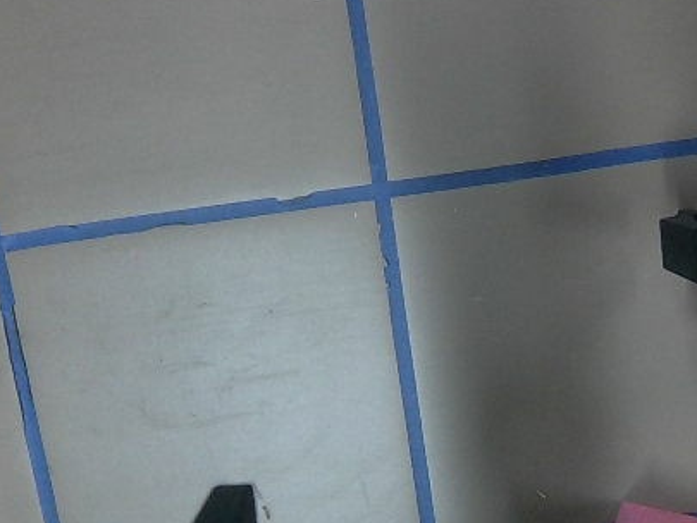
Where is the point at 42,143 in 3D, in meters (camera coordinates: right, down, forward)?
(-0.182, -0.070, 0.509)

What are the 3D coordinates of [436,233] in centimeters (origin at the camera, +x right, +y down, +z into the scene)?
(5.4, -1.7, 49.0)

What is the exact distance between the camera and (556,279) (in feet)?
1.594

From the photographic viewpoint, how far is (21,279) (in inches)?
20.42

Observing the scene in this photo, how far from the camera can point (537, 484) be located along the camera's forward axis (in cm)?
49.9

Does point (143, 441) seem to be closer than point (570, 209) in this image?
No

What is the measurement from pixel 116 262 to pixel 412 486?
23.1cm

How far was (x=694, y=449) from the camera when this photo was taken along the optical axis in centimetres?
48.7

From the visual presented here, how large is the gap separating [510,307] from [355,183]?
121 millimetres

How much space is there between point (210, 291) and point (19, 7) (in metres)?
0.198

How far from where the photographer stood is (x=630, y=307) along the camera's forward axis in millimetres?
483

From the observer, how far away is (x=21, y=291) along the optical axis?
1.704 ft

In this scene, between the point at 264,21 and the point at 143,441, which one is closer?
the point at 264,21

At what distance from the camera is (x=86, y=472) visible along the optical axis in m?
0.527

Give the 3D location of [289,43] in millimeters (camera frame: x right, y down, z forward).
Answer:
(-34, -128, 488)

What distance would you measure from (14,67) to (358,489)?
329 millimetres

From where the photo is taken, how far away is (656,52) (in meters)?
0.467

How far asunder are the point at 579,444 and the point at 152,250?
29.2cm

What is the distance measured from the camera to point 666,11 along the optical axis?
1.523ft

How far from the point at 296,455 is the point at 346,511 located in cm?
4.9
